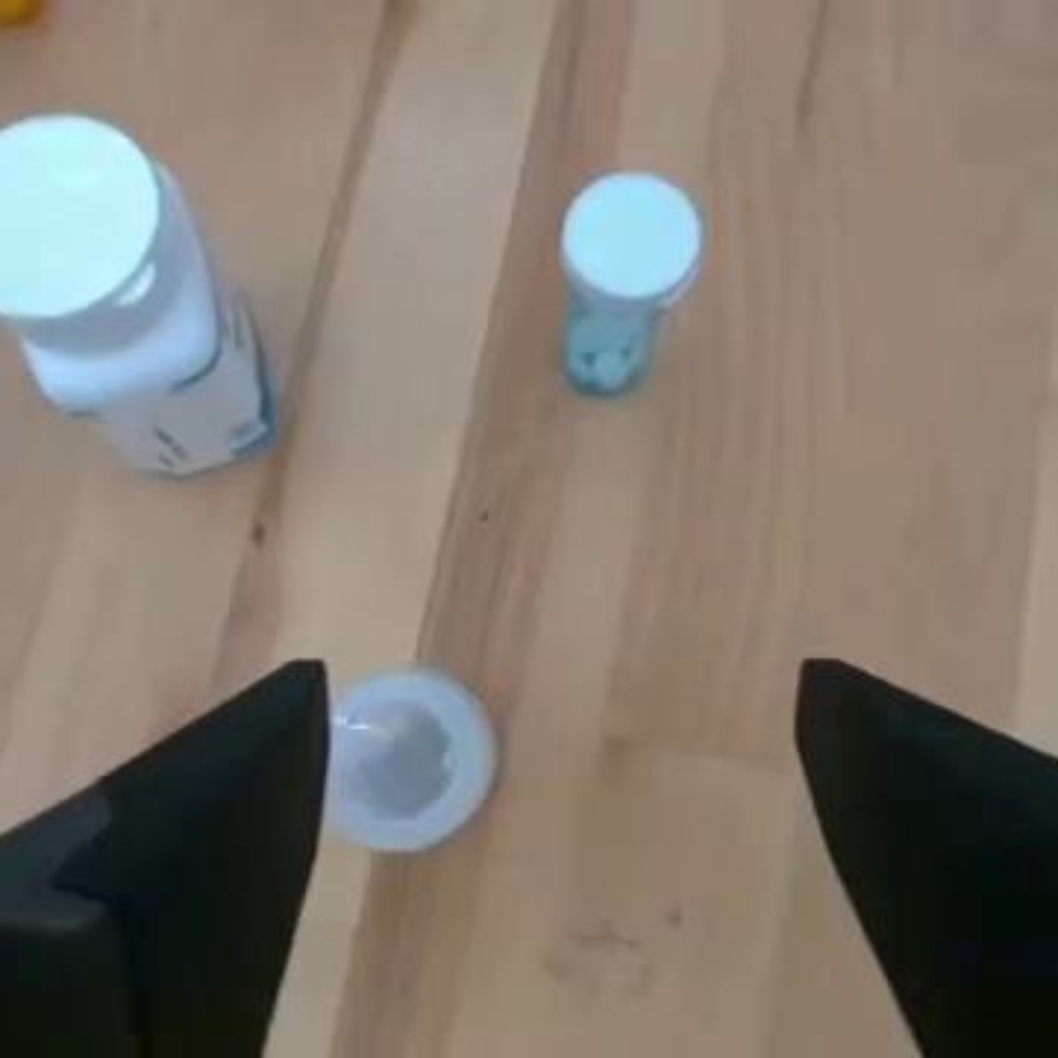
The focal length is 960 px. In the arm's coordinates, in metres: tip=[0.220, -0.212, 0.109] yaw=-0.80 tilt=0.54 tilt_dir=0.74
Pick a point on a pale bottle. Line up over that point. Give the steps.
Pale bottle: at (409, 756)
Spot straight below the gripper: (509, 712)
Error right in the image ≈ -0.020 m
Error up in the image ≈ -0.008 m
Image right, in the arm's axes = (cos(yaw), sin(yaw)) = (cos(-0.80), sin(-0.80)) = (0.697, -0.717)
Image up, in the arm's axes = (-sin(yaw), cos(yaw)) = (0.717, 0.697)
Move = error right * image right + error up * image up = -0.020 * (0.697, -0.717) + (-0.008) * (0.717, 0.697) = (-0.020, 0.009) m
Goal = tip + move = (0.220, -0.212) + (-0.020, 0.009) = (0.200, -0.203) m
Distance to move = sqrt((-0.020)^2 + 0.009^2) = 0.022 m
Lined up before moving (within 0.02 m)? 0.022 >= 0.02, so no
